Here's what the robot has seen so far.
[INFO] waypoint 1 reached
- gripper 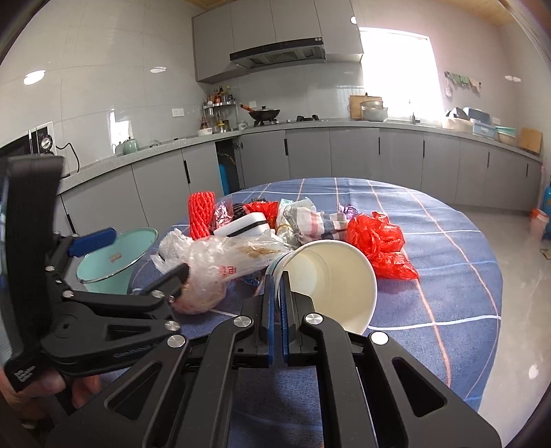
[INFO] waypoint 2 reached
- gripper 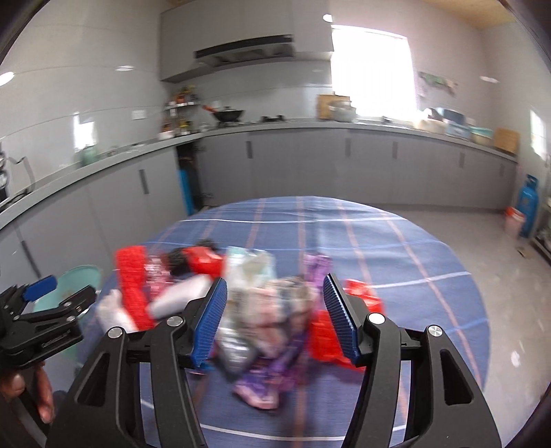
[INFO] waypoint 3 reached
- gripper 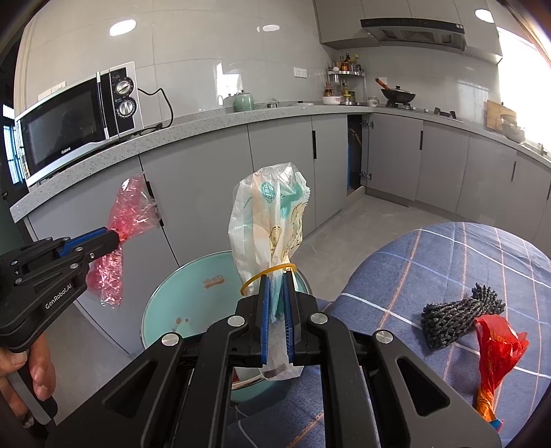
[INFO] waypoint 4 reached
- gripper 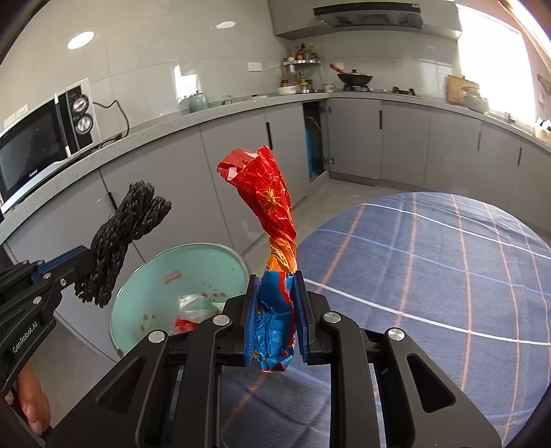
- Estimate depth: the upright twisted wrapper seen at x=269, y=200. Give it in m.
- about 0.13 m
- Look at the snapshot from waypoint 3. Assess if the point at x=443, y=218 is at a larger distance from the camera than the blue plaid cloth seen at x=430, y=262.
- yep
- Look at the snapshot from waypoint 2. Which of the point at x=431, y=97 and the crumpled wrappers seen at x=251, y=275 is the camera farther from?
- the point at x=431, y=97
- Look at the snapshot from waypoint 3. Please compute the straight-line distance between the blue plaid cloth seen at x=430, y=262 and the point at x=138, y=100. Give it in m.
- about 0.83 m
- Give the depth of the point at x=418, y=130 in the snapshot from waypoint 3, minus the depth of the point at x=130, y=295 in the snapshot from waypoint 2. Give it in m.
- 0.98 m
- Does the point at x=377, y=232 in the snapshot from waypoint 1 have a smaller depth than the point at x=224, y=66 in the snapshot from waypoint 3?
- yep
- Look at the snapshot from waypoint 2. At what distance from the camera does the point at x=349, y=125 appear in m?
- about 1.49 m
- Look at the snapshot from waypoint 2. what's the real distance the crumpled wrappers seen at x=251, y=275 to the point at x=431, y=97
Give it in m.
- about 2.75 m
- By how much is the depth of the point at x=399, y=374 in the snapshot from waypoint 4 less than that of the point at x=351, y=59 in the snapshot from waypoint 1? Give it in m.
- 1.52 m
